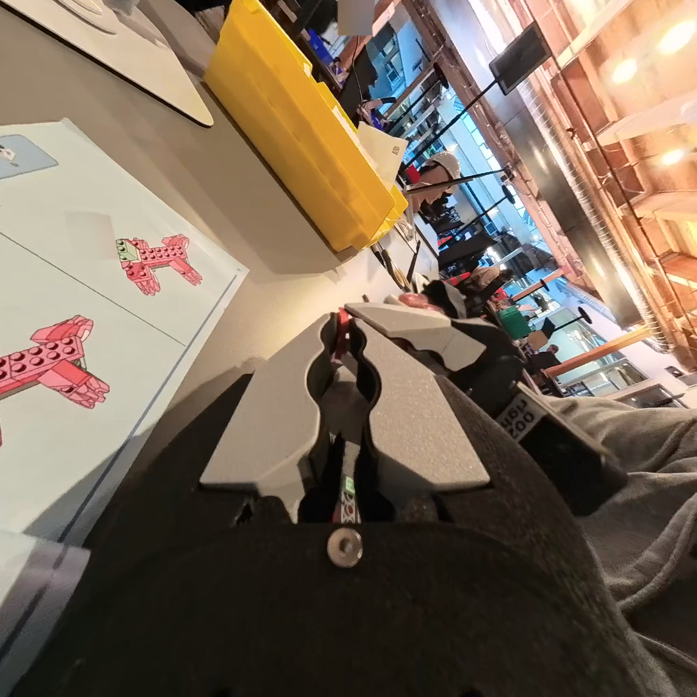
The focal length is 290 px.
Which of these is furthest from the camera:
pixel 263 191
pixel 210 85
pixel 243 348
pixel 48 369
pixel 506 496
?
pixel 210 85

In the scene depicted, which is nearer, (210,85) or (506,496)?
(506,496)

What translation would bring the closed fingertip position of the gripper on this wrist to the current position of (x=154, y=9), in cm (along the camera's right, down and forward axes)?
(-24.1, -40.5, 21.1)

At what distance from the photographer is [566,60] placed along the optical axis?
391.1cm

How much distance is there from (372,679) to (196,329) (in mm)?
163

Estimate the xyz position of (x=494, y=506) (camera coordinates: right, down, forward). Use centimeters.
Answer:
(3.0, 3.3, 6.0)

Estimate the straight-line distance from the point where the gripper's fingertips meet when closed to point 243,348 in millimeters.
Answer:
75

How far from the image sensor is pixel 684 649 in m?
0.185

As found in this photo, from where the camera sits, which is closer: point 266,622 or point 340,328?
point 266,622

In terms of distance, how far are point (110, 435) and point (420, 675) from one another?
0.121 m

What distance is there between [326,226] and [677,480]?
1.451 ft

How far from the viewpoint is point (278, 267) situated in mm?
268

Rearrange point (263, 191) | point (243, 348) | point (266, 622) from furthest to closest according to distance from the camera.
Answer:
1. point (263, 191)
2. point (243, 348)
3. point (266, 622)

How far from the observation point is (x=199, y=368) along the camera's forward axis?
15.2 cm

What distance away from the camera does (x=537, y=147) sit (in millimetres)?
4840

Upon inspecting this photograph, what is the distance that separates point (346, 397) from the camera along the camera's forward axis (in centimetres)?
24.5

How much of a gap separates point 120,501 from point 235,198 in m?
0.262

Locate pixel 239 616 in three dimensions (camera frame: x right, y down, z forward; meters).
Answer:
(-0.016, 0.039, 0.043)

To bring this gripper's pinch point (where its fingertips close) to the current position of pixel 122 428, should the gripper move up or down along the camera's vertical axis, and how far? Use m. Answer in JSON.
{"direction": "down", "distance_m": 0.046}

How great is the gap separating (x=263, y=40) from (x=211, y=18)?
273.7cm

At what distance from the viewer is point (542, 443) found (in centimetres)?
18.9

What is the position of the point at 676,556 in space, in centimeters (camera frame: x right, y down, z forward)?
(24.2, 15.3, 21.5)

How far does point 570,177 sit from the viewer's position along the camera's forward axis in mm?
4717

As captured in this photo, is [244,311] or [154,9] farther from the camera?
[154,9]

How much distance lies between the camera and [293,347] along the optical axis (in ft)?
0.360

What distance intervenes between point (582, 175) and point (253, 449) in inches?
255.80

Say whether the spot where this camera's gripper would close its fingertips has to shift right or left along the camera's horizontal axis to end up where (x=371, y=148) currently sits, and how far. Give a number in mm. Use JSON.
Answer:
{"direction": "right", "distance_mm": 39}
